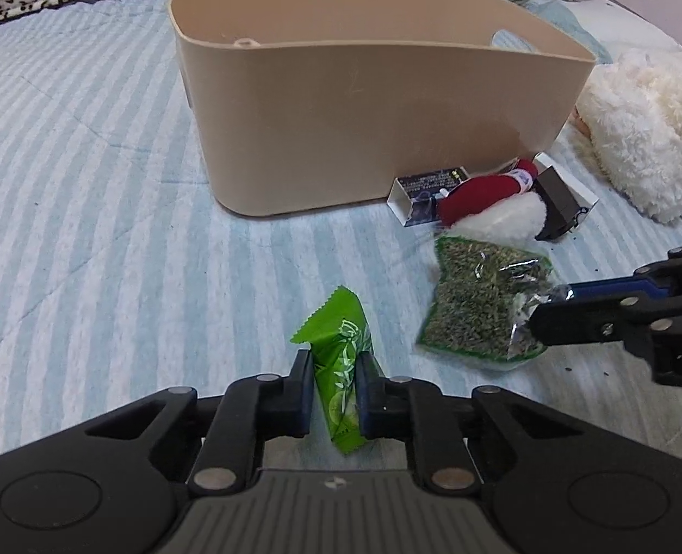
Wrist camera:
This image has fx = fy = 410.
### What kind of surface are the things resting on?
They are resting on a light blue and white striped fabric, like a bed sheet.

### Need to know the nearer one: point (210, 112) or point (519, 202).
point (210, 112)

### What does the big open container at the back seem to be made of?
It seems to be made of smooth plastic.

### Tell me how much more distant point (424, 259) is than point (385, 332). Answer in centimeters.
3.3 centimetres

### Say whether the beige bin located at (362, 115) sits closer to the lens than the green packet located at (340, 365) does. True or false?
false

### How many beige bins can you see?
There is one beige bin.

